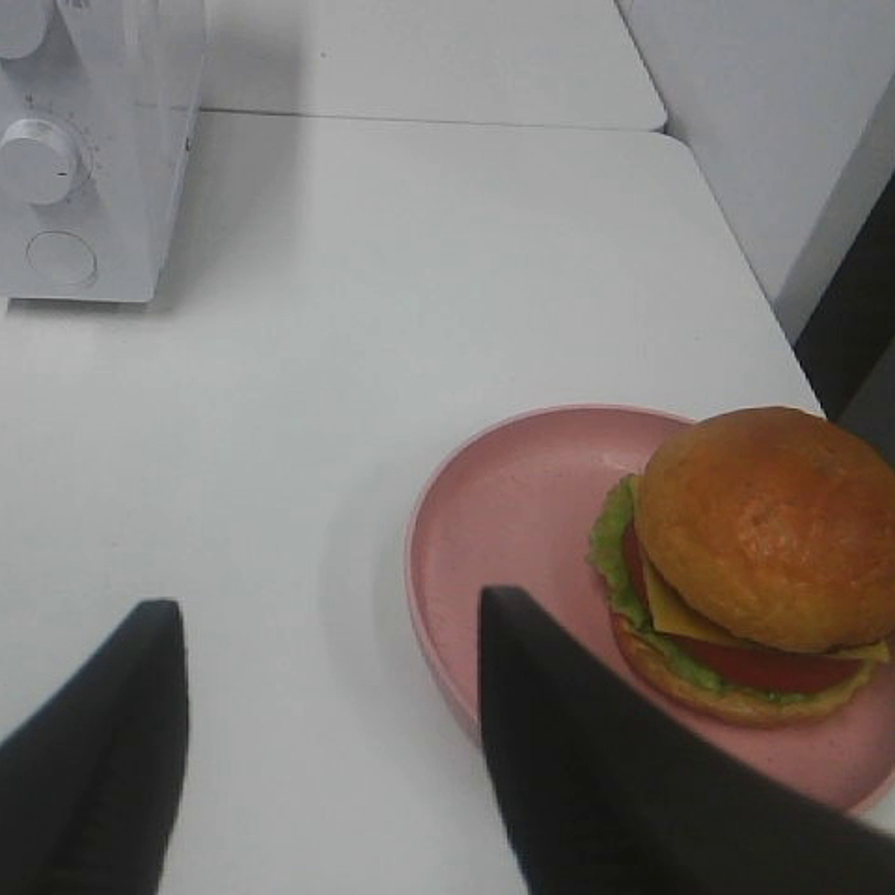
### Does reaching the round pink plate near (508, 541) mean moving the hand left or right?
Confirmed: right.

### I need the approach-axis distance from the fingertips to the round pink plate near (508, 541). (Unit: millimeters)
272 millimeters.

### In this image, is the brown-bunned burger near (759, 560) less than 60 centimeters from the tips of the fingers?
yes

